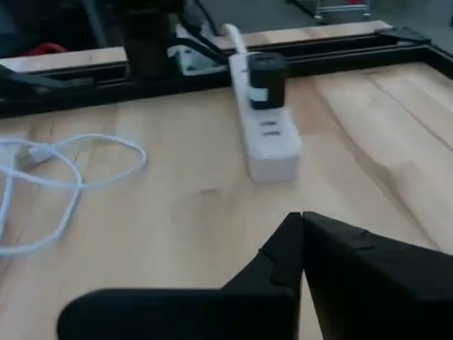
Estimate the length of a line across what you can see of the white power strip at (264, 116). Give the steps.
Physical size ≈ 4.0 cm
Opposite edges: (242, 121), (287, 112)
Size in the image = √((287 - 242)² + (121 - 112)²) = 46 px
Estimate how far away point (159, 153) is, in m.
0.29
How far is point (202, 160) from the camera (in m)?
0.29
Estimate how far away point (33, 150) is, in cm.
28.3
